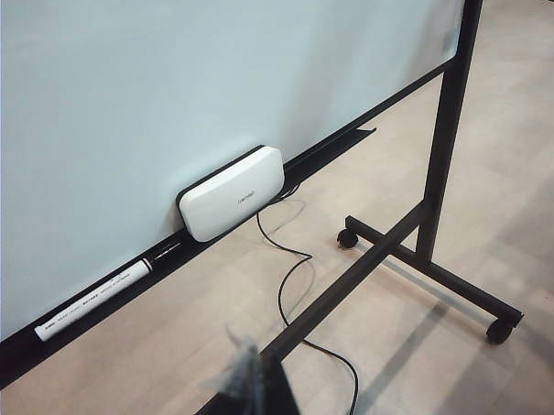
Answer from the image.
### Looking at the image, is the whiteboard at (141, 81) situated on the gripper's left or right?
left

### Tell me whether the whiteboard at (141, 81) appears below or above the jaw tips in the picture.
Above.

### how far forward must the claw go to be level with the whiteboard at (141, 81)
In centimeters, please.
About 28.3 cm.

